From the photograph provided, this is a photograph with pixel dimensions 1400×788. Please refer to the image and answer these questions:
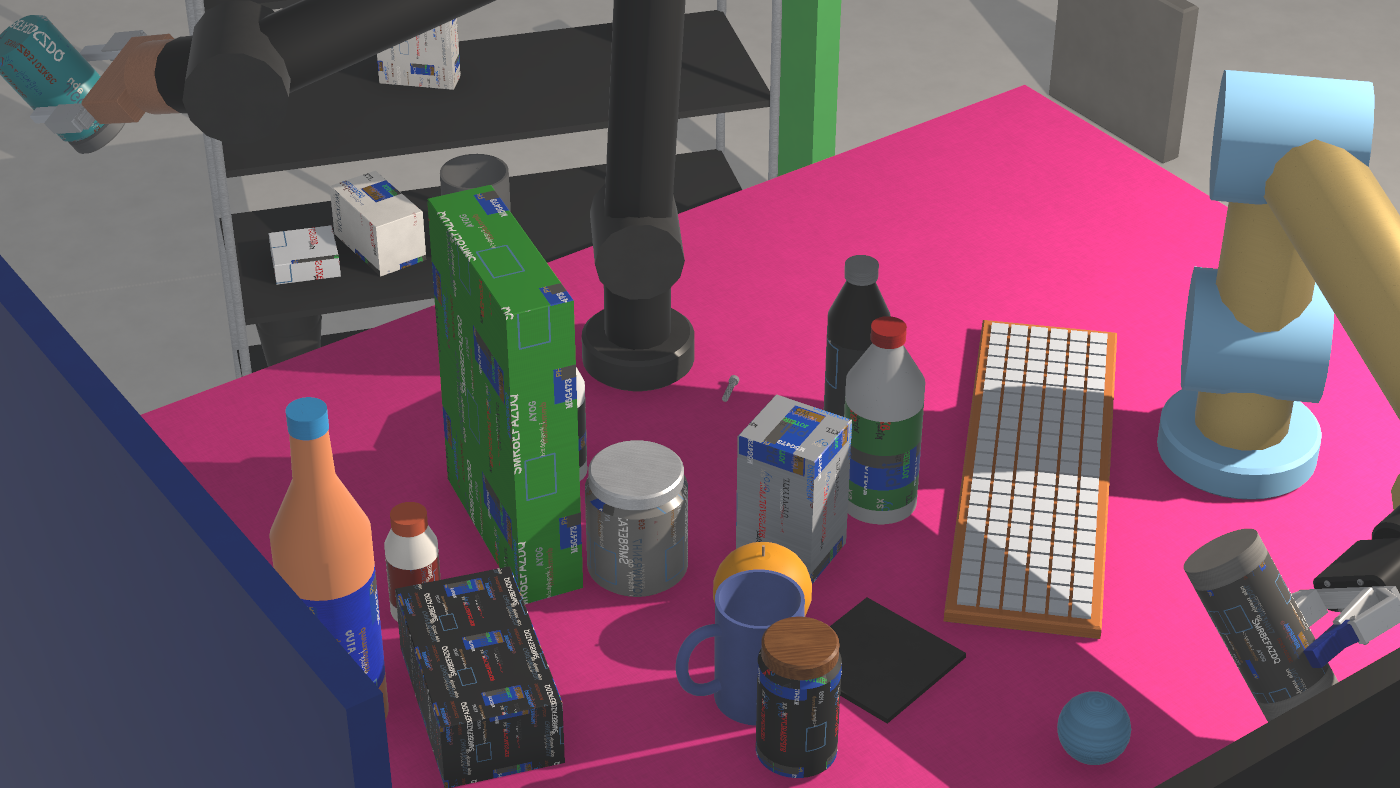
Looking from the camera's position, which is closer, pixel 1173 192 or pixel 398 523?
pixel 398 523

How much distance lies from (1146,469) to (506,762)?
0.676m

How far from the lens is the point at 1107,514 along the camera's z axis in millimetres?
2137

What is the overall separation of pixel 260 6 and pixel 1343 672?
103.0 cm

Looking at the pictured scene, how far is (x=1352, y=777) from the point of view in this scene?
151.7 cm

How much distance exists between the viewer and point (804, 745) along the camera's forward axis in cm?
186.6

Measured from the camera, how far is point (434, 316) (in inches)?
94.55

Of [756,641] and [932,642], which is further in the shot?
[932,642]

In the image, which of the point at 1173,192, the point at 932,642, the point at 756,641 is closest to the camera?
the point at 756,641

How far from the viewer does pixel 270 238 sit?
9.777 feet

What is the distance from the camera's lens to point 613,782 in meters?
1.890

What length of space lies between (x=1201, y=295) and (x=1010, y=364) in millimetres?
249

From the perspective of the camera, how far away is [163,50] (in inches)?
77.52

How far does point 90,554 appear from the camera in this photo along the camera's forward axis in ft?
4.832

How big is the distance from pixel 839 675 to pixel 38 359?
27.37 inches

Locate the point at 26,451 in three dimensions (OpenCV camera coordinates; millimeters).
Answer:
(-418, 36, 1517)

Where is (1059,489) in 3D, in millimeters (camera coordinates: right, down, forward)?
(318, 84, 2158)
